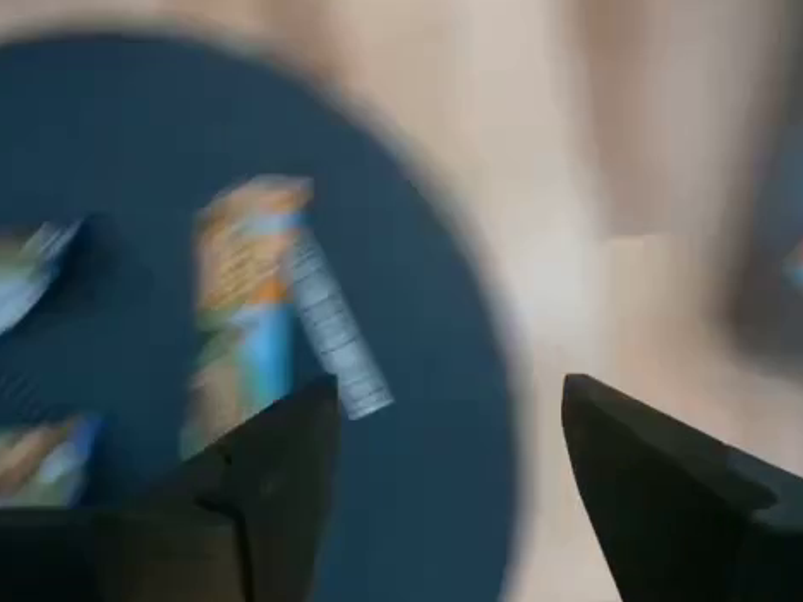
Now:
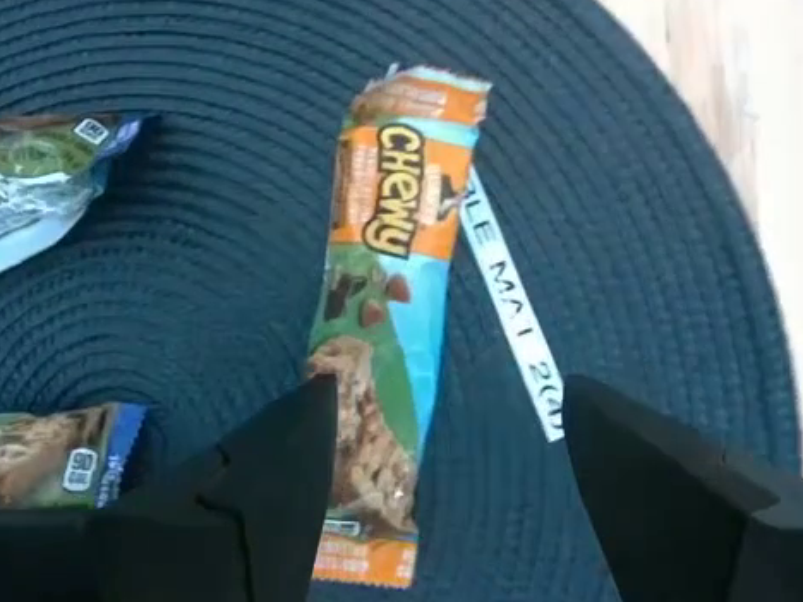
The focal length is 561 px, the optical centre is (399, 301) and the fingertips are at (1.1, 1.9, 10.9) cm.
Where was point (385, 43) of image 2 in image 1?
[241, 159]
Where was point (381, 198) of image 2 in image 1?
[231, 269]
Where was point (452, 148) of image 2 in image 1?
[278, 228]
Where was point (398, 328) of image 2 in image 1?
[244, 357]
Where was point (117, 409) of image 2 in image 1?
[83, 416]
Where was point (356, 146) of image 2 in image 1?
[212, 237]
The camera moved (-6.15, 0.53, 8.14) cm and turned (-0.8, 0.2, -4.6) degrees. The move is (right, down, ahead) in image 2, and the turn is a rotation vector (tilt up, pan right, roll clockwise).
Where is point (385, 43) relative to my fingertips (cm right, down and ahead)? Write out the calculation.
Same point in image 1: (241, 159)
Lens distortion: small
Corrected for the turn = (241, 159) rotated by (0.8, -0.2, 4.6) degrees = (251, 138)
Parallax in x = 251 − 385 = -134 px
Pixels from centre = 251 − 399 = -148 px
Depth = (focal length × move right − pixels from centre × move ahead) / parallax = (561 × (-6.15) − (-148) × 8.14) / (-134) = (-3450.15 − (-1204.72)) / (-134) = -2245.43 / (-134) = 16.8 cm
Right of the camera = (x − centre x) × depth / focal length = (385 − 399) × 16.8 / 561 = -0.4 cm
Down from the camera = (y − centre y) × depth / focal length = (43 − 301) × 16.8 / 561 = -7.7 cm
From the fingertips = (right, down, depth) − fingertips = (-0.4, -7.7, 16.8) − (1.1, 1.9, 10.9) = (-1.5, -9.6, 5.9) cm
Between the fingers? no
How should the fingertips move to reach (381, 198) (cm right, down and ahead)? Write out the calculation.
Same point in image 1: (231, 269)
Lens distortion: small
Corrected for the turn = (231, 269) rotated by (0.8, -0.2, 4.6) degrees = (232, 248)
Parallax in x = 232 − 381 = -149 px
Pixels from centre = 232 − 399 = -167 px
Depth = (focal length × move right − pixels from centre × move ahead) / parallax = (561 × (-6.15) − (-167) × 8.14) / (-149) = (-3450.15 − (-1359.38)) / (-149) = -2090.77 / (-149) = 14.0 cm
Right of the camera = (x − centre x) × depth / focal length = (381 − 399) × 14.0 / 561 = -0.4 cm
Down from the camera = (y − centre y) × depth / focal length = (198 − 301) × 14.0 / 561 = -2.6 cm
From the fingertips = (right, down, depth) − fingertips = (-0.4, -2.6, 14.0) − (1.1, 1.9, 10.9) = (-1.5, -4.5, 3.1) cm
Between the fingers? no
